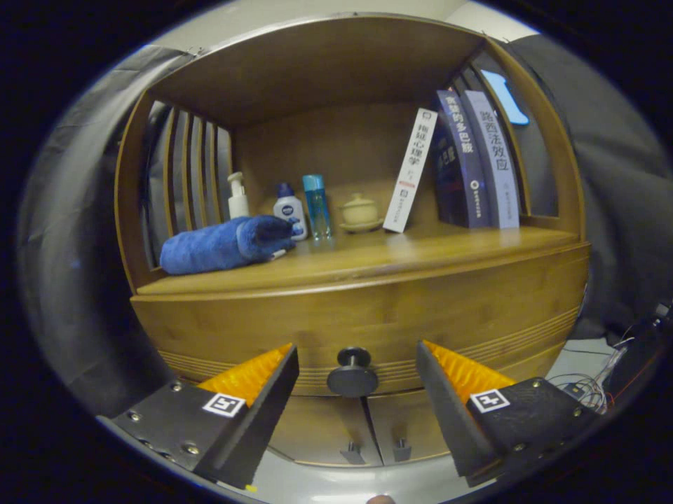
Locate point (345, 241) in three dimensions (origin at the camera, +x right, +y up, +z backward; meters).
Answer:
(0.014, 0.017, -0.335)

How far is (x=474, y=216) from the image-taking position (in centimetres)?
28.2

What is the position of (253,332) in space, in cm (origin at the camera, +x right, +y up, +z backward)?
(-7.5, -8.0, -18.2)

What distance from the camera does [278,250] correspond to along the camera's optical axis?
28.9cm

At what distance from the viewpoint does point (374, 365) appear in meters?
0.175

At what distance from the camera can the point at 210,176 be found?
39.6 centimetres

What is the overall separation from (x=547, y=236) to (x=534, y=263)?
0.057 meters

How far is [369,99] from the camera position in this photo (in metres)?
0.428

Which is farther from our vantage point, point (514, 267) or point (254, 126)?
point (254, 126)

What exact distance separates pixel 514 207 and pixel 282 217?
16.00 inches

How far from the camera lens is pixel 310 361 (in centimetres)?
18.2

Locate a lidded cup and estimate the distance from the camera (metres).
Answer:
[360, 212], 0.400 metres

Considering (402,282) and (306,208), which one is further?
(306,208)

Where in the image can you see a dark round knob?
(353, 374)

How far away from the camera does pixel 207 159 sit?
1.260 ft

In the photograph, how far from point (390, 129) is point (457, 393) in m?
0.569

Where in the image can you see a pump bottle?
(237, 197)

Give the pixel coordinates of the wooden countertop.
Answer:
(437, 248)

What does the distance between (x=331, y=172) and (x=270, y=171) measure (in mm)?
144

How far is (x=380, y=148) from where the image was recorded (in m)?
0.473

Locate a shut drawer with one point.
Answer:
[395, 315]

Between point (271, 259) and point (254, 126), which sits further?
point (254, 126)

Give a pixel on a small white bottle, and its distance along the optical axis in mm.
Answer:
[289,210], 446 mm
